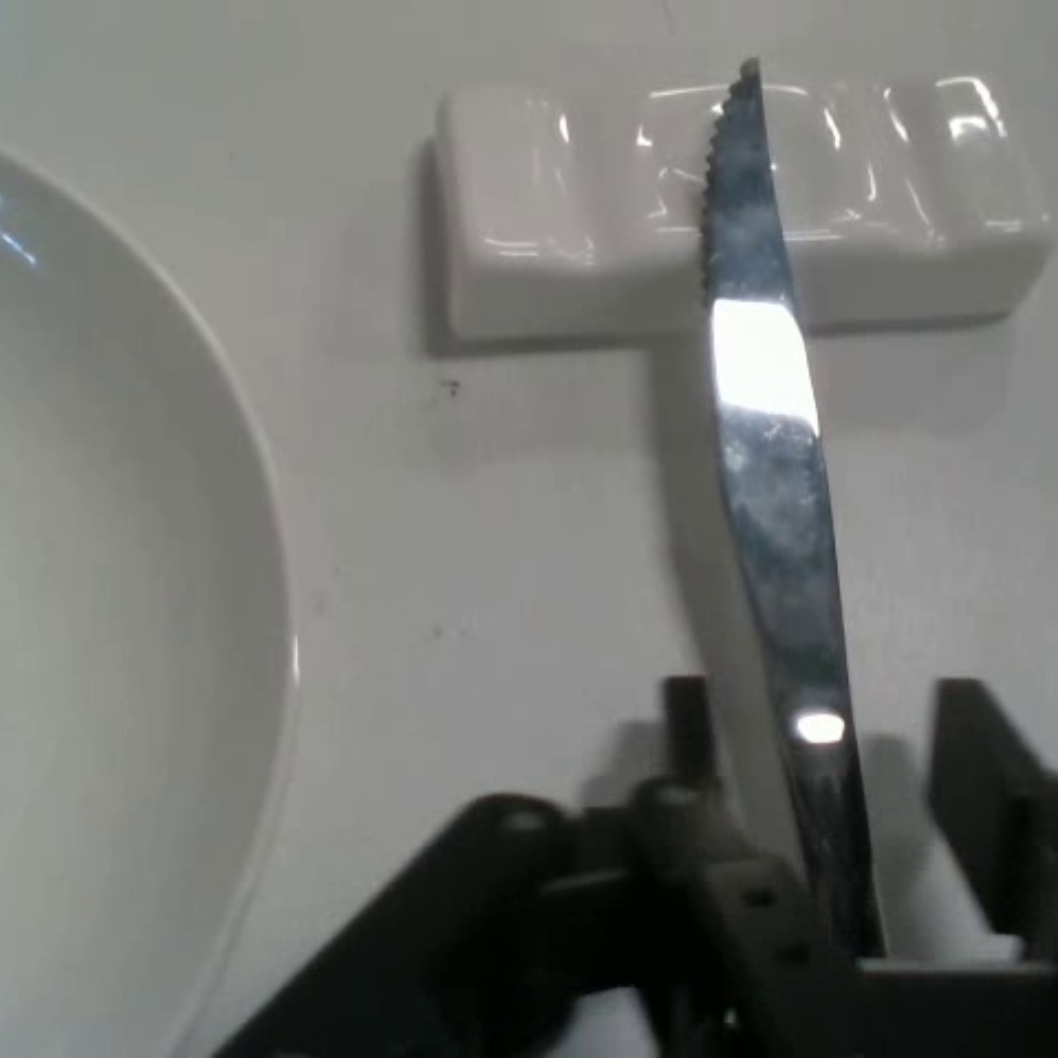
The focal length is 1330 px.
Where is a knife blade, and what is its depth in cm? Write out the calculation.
Location: (765, 402)
Edges: (728, 518), (829, 504)
Size in the image = sqrt((829 - 728)^2 + (518 - 504)^2) = 102 px
True size ≈ 1.6 cm
Depth = focal length * true size / size in the image = 1330 * 1.6 / 102 = 20.9 cm
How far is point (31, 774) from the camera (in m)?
0.191
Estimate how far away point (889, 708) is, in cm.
21.9
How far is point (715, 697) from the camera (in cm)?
21.6
